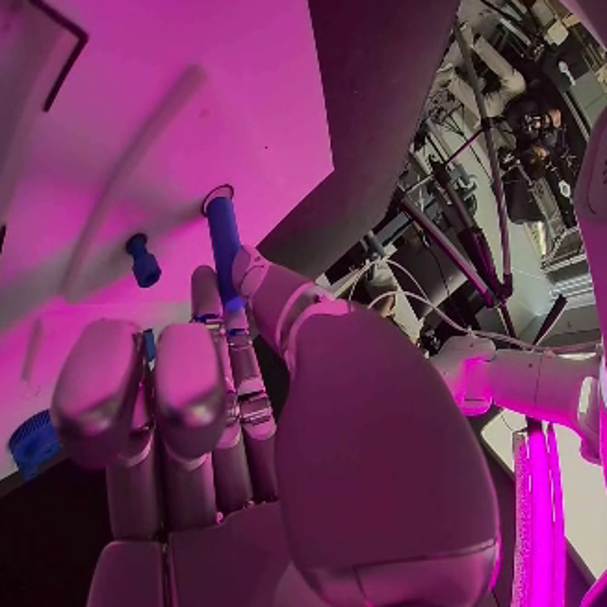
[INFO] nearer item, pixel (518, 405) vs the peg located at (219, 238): the peg located at (219, 238)
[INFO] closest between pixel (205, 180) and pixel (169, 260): pixel (205, 180)
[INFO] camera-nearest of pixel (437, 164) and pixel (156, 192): pixel (156, 192)
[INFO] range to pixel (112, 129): 7 centimeters
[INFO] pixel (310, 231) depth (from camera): 33 centimeters
